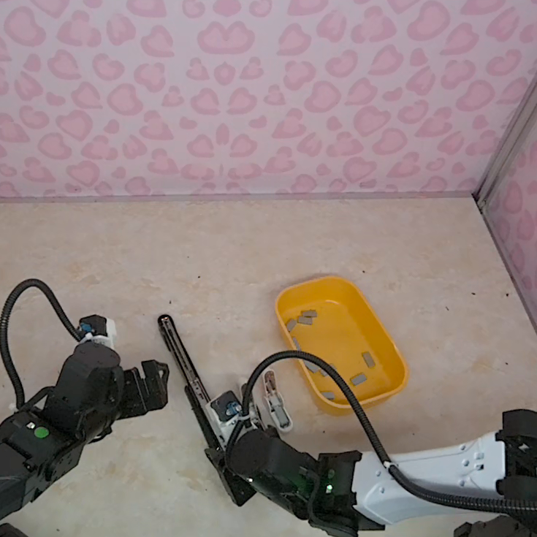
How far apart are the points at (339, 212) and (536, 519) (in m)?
0.834
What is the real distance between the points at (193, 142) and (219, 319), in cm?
38.4
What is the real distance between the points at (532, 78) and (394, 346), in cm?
59.4
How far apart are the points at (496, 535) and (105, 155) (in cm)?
93.6
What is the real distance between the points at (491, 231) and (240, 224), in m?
0.571
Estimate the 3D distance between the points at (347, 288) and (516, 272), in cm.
43.6
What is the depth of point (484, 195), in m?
1.243
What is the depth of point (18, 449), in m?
0.571
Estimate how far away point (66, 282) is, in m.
1.096
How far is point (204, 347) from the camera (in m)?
0.995
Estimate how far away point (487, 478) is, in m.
0.476
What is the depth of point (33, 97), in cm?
107.2
